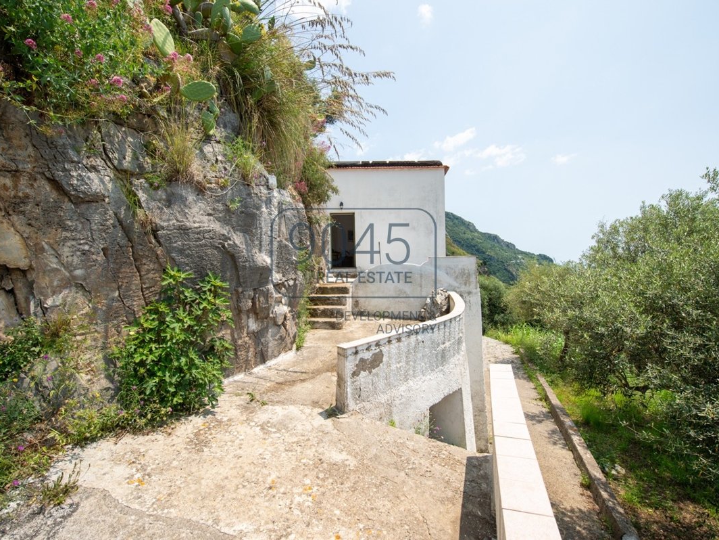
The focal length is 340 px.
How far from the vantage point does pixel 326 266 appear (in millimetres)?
9434

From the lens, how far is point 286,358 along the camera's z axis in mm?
5462

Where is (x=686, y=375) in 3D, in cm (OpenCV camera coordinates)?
(319, 102, 336)

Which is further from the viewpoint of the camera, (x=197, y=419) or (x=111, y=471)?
(x=197, y=419)

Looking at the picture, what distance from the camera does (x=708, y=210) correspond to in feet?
25.6

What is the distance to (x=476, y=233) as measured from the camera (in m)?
42.1

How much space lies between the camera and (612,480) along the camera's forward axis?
17.6 feet

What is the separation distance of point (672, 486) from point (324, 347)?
5.75m

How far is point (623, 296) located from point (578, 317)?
1.53 meters

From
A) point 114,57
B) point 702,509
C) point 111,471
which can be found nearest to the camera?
point 111,471

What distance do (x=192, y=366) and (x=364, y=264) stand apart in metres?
8.14

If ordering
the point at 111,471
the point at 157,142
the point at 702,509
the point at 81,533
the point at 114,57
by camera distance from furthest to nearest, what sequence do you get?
the point at 702,509, the point at 157,142, the point at 114,57, the point at 111,471, the point at 81,533

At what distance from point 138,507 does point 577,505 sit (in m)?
5.52

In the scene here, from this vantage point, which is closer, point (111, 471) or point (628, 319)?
point (111, 471)

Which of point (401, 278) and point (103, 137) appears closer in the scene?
point (103, 137)

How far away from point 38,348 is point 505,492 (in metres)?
3.85

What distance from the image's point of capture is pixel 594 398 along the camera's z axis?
8417mm

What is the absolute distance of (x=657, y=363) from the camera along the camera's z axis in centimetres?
474

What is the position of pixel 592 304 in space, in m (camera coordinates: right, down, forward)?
(4.76, 0.70, 7.02)

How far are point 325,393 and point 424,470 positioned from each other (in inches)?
59.3

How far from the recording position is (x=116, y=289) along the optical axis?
3.49 metres

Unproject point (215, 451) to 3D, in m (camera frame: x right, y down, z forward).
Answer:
(-1.31, 1.65, 3.10)

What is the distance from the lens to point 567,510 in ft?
15.5
